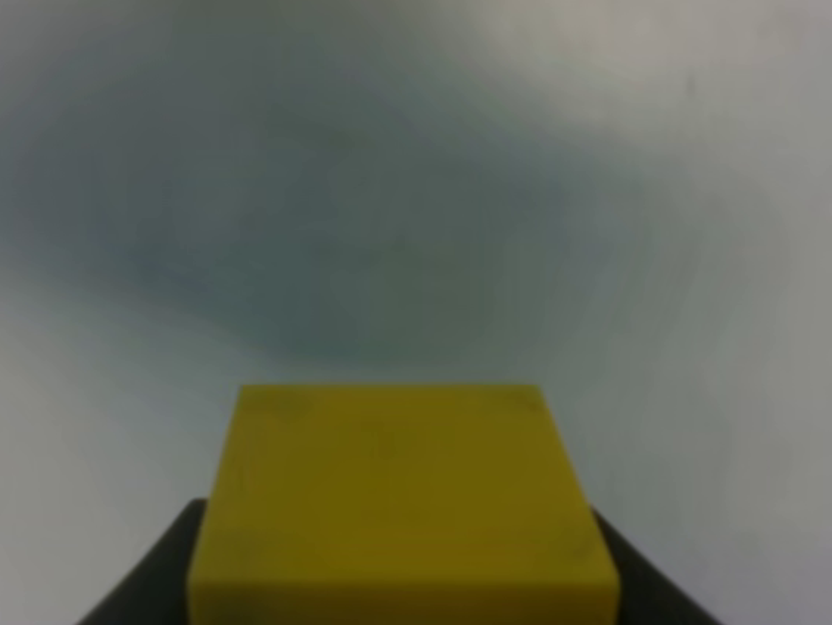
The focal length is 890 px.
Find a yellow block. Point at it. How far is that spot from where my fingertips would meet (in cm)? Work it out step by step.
Where the fingertips would meet: at (393, 537), depth ≈ 12.4 cm
Yellow block: at (398, 526), depth ≈ 9.3 cm
Ahead = object depth - fingertip depth = 9.3 - 12.4 = -3.1 cm
Right of the fingertips ≈ 0.0 cm
Down from the fingertips ≈ -0.8 cm
Total distance = √(ahead² + right² + down²) = √((-3.1)² + 0.0² + (-0.8)²) = 3.2 cm
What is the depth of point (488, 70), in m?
0.16
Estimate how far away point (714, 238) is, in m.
0.17
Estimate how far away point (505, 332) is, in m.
0.18
